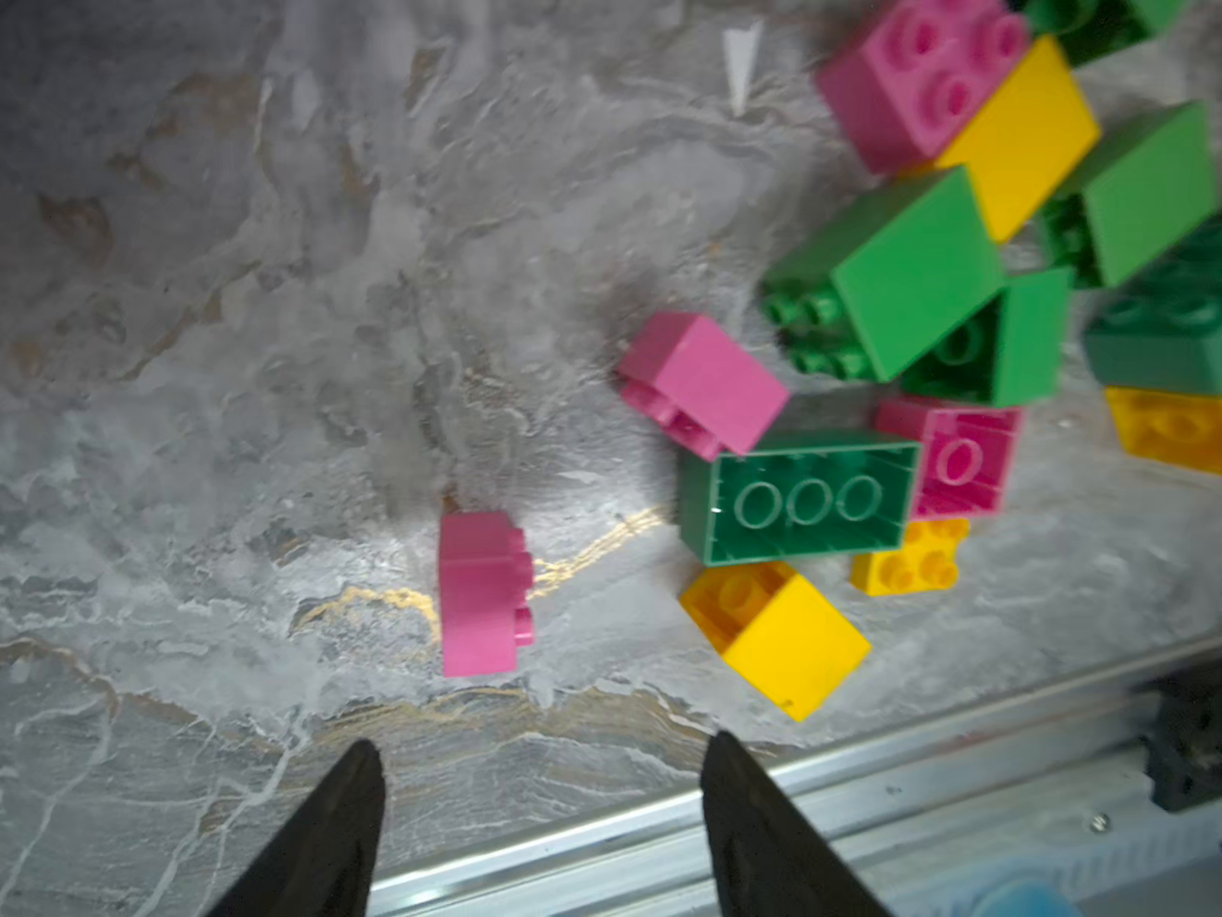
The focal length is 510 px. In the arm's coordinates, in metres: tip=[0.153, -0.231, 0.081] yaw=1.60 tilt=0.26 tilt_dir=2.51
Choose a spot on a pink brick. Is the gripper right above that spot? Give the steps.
Pink brick: pixel (487, 568)
Where the gripper would land: (508, 636)
Offset right in the picture ≈ -0.005 m
Offset up in the picture ≈ 0.019 m
Picture right, in the arm's axes = (cos(yaw), sin(yaw)) = (cos(1.60), sin(1.60)) = (-0.029, 1.000)
Picture up, in the arm's axes = (-sin(yaw), cos(yaw)) = (-1.000, -0.029)
Move = offset right * picture right + offset up * picture up = -0.005 * (-0.029, 1.000) + 0.019 * (-1.000, -0.029) = (-0.019, -0.006) m
Target = tip + move = (0.153, -0.231) + (-0.019, -0.006) = (0.134, -0.237) m
Length of the move = sqrt((-0.019)^2 + (-0.006)^2) = 0.01992 m
Lined up (within 0.02 m)? 0.01992 < 0.02, so yes
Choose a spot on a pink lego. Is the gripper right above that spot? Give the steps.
Pink lego: pixel (701, 387)
Where the gripper would land: (508, 636)
Offset right in the picture ≈ 0.047 m
Offset up in the picture ≈ 0.060 m
Picture right, in the arm's axes = (cos(yaw), sin(yaw)) = (cos(1.60), sin(1.60)) = (-0.029, 1.000)
Picture up, in the arm's axes = (-sin(yaw), cos(yaw)) = (-1.000, -0.029)
Move = offset right * picture right + offset up * picture up = 0.047 * (-0.029, 1.000) + 0.060 * (-1.000, -0.029) = (-0.061, 0.045) m
Target = tip + move = (0.153, -0.231) + (-0.061, 0.045) = (0.092, -0.186) m
Length of the move = sqrt((-0.061)^2 + 0.045^2) = 0.076 m
Lined up (within 0.02 m)? 0.076 >= 0.02, so no
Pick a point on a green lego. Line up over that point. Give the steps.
Green lego: pixel (900, 265)
Where the gripper would land: (508, 636)
Offset right in the picture ≈ 0.096 m
Offset up in the picture ≈ 0.087 m
Picture right, in the arm's axes = (cos(yaw), sin(yaw)) = (cos(1.60), sin(1.60)) = (-0.029, 1.000)
Picture up, in the arm's axes = (-sin(yaw), cos(yaw)) = (-1.000, -0.029)
Move = offset right * picture right + offset up * picture up = 0.096 * (-0.029, 1.000) + 0.087 * (-1.000, -0.029) = (-0.090, 0.093) m
Target = tip + move = (0.153, -0.231) + (-0.090, 0.093) = (0.063, -0.138) m
Length of the move = sqrt((-0.090)^2 + 0.093^2) = 0.129 m
Lined up before the move (within 0.02 m)? 0.129 >= 0.02, so no
